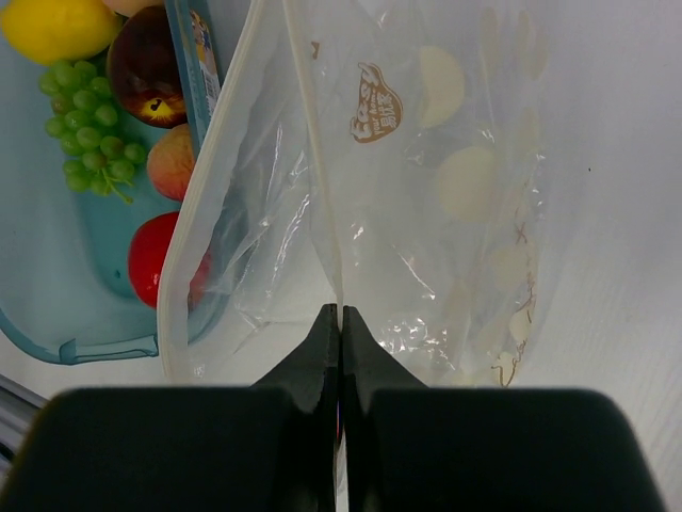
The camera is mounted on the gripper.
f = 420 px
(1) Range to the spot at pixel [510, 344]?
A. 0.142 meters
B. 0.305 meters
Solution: B
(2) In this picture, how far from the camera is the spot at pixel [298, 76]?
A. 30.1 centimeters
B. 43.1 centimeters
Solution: A
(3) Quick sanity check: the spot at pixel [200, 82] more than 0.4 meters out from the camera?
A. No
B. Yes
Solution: A
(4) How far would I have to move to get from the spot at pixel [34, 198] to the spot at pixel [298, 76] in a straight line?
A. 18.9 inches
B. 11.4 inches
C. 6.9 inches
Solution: B
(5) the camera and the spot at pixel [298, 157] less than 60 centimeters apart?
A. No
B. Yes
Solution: B
